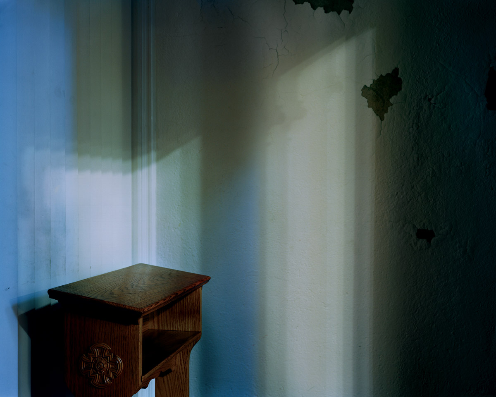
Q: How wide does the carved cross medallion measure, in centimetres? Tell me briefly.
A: In reality, the carved cross medallion is 11.7 cm wide.
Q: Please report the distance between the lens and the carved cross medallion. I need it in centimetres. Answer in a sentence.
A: Judging by eye, the carved cross medallion is 98.9 cm from the camera.
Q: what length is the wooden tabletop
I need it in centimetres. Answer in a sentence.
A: Measured end to end, the wooden tabletop is approximately 48.7 cm.
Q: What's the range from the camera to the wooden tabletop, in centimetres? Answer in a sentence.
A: In this image, the depth of the wooden tabletop is roughly 108.7 cm.
